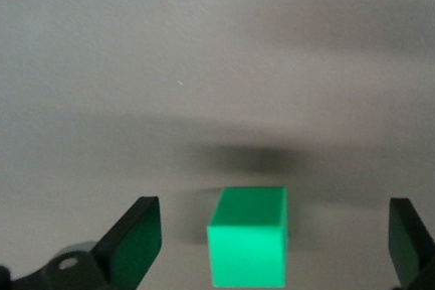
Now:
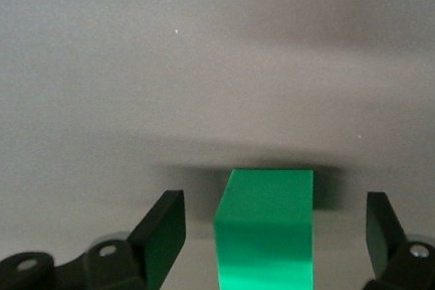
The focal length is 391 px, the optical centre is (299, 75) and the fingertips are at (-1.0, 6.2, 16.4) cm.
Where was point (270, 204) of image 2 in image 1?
[252, 217]
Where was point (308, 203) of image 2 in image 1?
[281, 216]
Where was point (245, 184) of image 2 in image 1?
[233, 201]
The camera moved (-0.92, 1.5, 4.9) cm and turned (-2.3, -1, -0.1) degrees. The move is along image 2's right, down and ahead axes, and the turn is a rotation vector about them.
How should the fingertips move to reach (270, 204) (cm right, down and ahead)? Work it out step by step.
Same point in image 1: (252, 217)
Lens distortion: small
Without the rotation = (252, 217) rotated by (2.3, 1, 0.1) degrees = (259, 199)
Disparity in x = 259 - 270 = -11 px
Pixels from centre = 259 - 299 = -40 px
Depth = (focal length × move right - pixels from centre × move ahead) / disparity = (391 × (-0.92) - (-40) × 4.9) / (-11) = (-359.72 - (-196)) / (-11) = -163.72 / (-11) = 14.9 cm
Right of the camera = (x - centre x) × depth / focal length = (270 - 299) × 14.9 / 391 = -1.1 cm
Down from the camera = (y - centre y) × depth / focal length = (204 - 75) × 14.9 / 391 = 4.9 cm
From the fingertips = (right, down, depth) - fingertips = (-1.1, 4.9, 14.9) - (-1.0, 6.2, 16.4) = (-0.1, -1.3, -1.5) cm
Would closing now pinch that exact spot? maybe
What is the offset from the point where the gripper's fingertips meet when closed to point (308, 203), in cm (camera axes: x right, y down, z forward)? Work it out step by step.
Same point in image 1: (281, 216)
Lens distortion: small
Without the rotation = (281, 216) rotated by (2.3, 1, 0.1) degrees = (288, 198)
Disparity in x = 288 - 308 = -20 px
Pixels from centre = 288 - 299 = -11 px
Depth = (focal length × move right - pixels from centre × move ahead) / disparity = (391 × (-0.92) - (-11) × 4.9) / (-20) = (-359.72 - (-53.9)) / (-20) = -305.82 / (-20) = 15.3 cm
Right of the camera = (x - centre x) × depth / focal length = (308 - 299) × 15.3 / 391 = 0.4 cm
Down from the camera = (y - centre y) × depth / focal length = (203 - 75) × 15.3 / 391 = 5.0 cm
From the fingertips = (right, down, depth) - fingertips = (0.4, 5.0, 15.3) - (-1.0, 6.2, 16.4) = (1.4, -1.2, -1.1) cm
Would closing now pinch that exact spot? maybe
